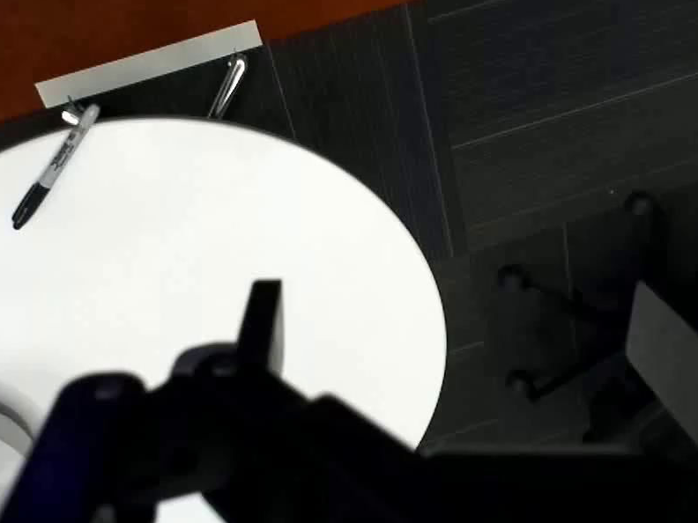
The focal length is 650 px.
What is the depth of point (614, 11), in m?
1.394
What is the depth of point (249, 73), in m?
1.312
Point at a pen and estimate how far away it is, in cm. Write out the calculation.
Pixel: (33, 199)
Opposite edges: (13, 227), (97, 106)
Size in the image = √((97 - 13)² + (227 - 106)²) = 147 px
Real size ≈ 13.2 cm
Distance from the camera = focal length × real size / size in the image = 650 × 13.2 / 147 = 58.4 cm
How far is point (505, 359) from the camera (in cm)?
177.1
